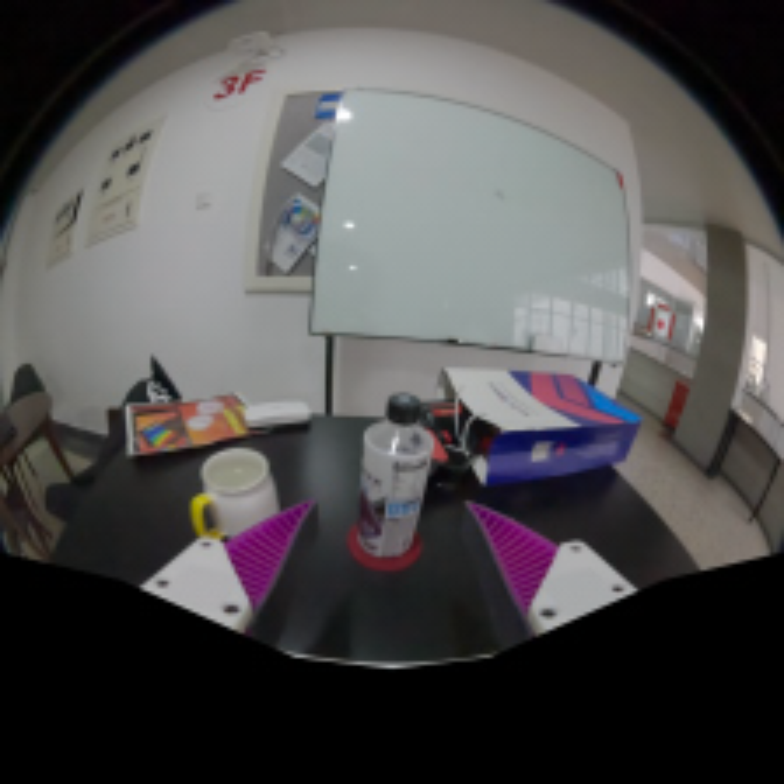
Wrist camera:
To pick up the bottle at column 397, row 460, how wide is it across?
That'd be about 58 mm.
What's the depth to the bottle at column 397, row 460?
Approximately 257 mm.
